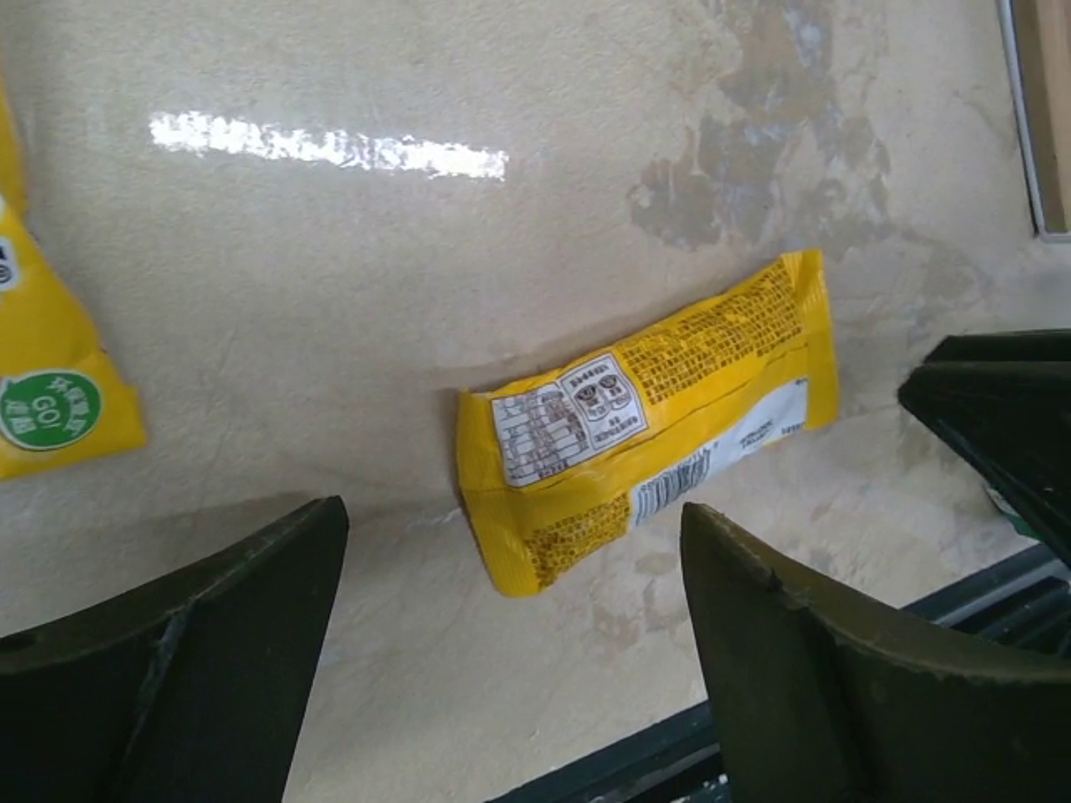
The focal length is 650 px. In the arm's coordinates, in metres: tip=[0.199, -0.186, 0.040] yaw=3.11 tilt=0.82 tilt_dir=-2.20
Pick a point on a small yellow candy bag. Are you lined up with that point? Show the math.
Small yellow candy bag: at (574, 452)
Where the gripper would land, going straight down: (467, 487)
Error right in the picture ~ 0.024 m
Error up in the picture ~ 0.009 m
Picture right, in the arm's axes = (cos(yaw), sin(yaw)) = (cos(3.11), sin(3.11)) = (-1.000, 0.032)
Picture up, in the arm's axes = (-sin(yaw), cos(yaw)) = (-0.032, -1.000)
Move = error right * picture right + error up * picture up = 0.024 * (-1.000, 0.032) + 0.009 * (-0.032, -1.000) = (-0.024, -0.008) m
Goal = tip + move = (0.199, -0.186) + (-0.024, -0.008) = (0.175, -0.194) m
Length of the move = sqrt((-0.024)**2 + (-0.008)**2) = 0.025 m
Lined up (within 0.02 m)? 0.025 >= 0.02, so no
